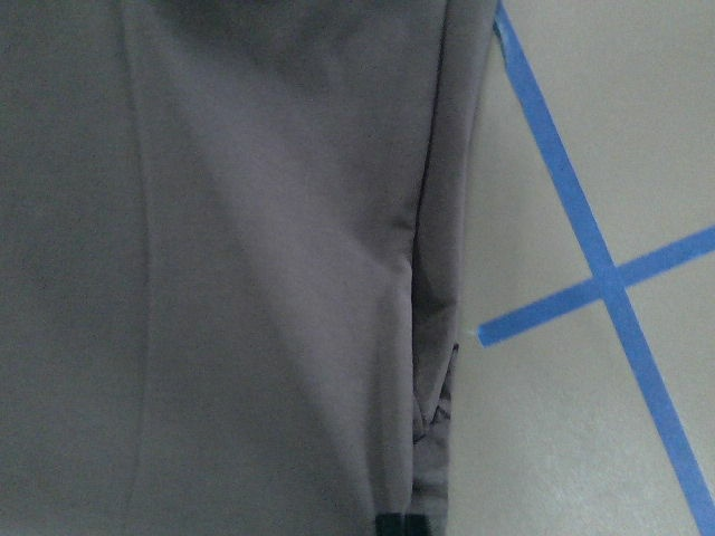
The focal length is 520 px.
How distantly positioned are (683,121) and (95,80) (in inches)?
9.96

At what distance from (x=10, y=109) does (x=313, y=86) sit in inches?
5.25

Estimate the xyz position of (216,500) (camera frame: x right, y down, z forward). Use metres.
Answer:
(-0.060, 0.099, 0.217)

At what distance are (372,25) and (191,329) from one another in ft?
0.495

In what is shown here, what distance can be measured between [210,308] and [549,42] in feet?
0.602

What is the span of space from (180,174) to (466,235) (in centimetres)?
12.5

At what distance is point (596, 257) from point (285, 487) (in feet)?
0.536

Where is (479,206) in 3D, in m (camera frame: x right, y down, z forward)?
(0.052, -0.026, 0.223)

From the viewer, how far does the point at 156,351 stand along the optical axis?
22.2 cm

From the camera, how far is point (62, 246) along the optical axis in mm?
226

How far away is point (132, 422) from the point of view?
0.222 m

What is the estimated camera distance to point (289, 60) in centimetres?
22.3

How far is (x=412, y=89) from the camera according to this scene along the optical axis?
0.726 ft

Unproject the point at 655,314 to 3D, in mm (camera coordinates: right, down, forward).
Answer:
(128, 21, 223)

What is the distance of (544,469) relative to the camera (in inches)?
8.85

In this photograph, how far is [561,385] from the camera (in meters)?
0.224

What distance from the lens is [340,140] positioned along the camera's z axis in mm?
224

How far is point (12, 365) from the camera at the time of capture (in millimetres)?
225
